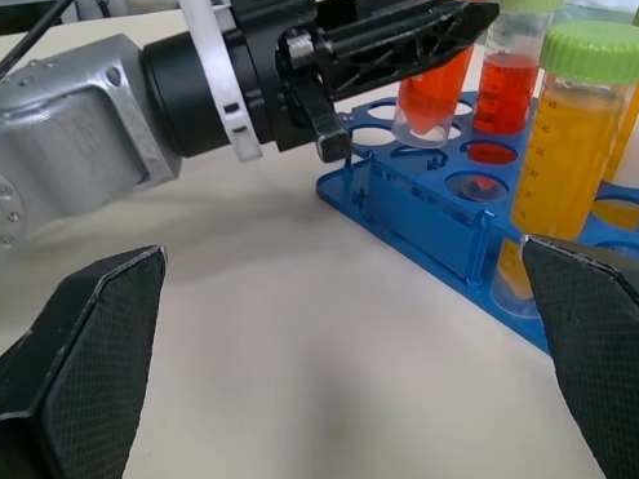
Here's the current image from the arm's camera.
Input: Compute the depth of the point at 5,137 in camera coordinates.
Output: 6.5 in
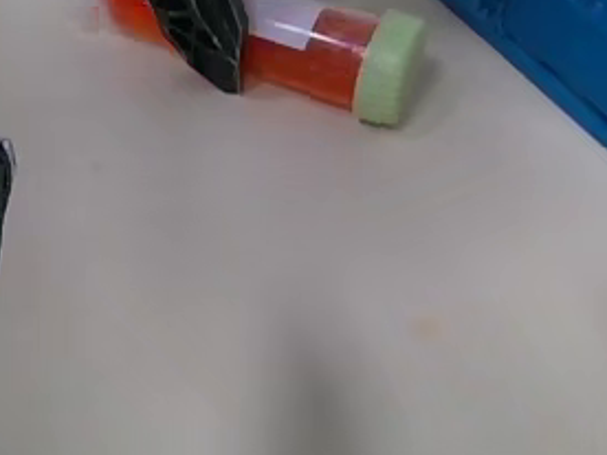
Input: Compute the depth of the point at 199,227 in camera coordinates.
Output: 9.4 in
